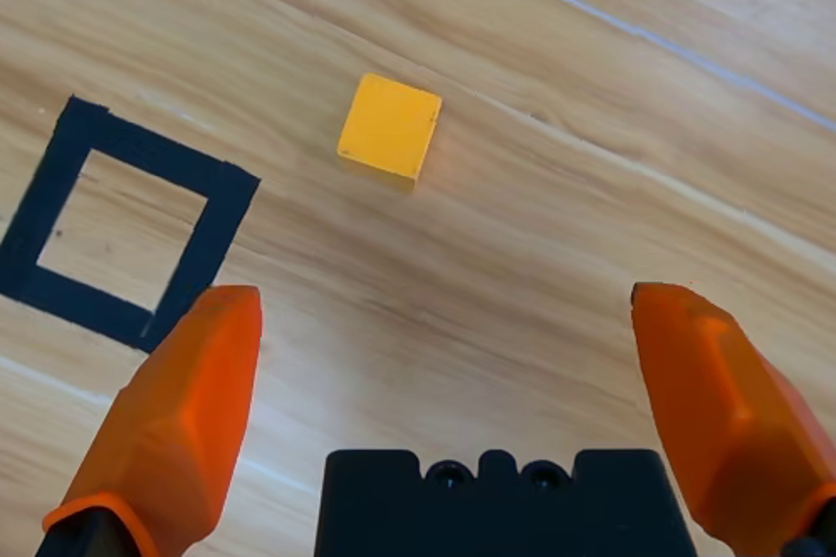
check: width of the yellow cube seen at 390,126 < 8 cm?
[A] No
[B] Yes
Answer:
B
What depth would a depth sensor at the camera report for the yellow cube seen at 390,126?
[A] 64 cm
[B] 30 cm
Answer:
B
